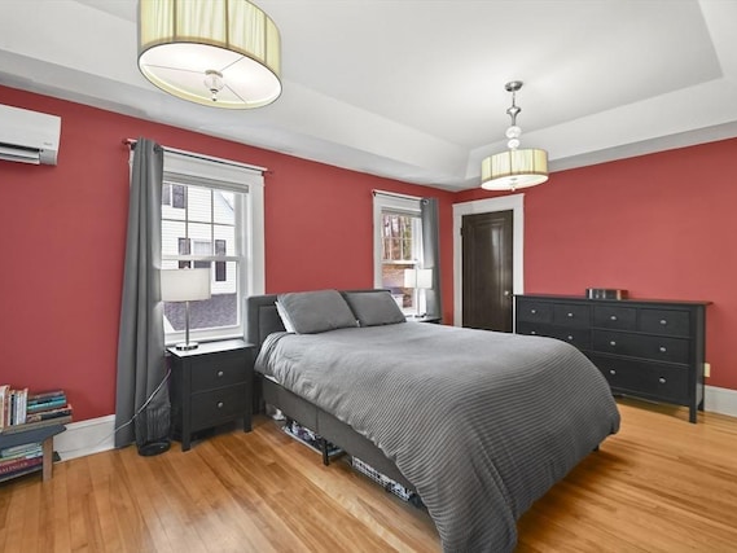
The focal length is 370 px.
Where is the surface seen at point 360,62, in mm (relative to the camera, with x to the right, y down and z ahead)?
(-51, -1468, 2561)

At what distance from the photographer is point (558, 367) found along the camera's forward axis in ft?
6.99

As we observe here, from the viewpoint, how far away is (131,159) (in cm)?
272

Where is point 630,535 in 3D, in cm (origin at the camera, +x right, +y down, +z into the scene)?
(120, 119, 168)

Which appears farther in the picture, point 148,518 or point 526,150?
point 526,150

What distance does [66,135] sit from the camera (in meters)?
2.52

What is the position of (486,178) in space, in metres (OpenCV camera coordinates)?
(0.90, -0.75, 2.80)

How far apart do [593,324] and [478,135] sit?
7.26 ft

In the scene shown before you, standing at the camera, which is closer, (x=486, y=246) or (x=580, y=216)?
(x=580, y=216)

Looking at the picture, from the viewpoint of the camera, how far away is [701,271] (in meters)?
3.26

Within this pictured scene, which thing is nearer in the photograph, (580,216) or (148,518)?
(148,518)

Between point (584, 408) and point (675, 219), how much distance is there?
7.97 ft

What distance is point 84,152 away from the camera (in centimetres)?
258

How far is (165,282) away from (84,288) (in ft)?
1.83

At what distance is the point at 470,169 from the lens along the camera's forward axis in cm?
445

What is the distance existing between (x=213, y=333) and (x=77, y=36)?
215cm

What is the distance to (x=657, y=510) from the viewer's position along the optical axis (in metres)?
1.84

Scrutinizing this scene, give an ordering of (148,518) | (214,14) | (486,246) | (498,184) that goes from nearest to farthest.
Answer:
(214,14)
(148,518)
(498,184)
(486,246)

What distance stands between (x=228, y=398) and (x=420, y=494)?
1.76 m

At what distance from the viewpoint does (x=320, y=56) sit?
2.48 meters

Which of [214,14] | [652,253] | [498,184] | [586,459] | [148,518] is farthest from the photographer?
[652,253]

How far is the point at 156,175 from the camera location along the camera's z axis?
2714 millimetres

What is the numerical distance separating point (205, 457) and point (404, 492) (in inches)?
54.6
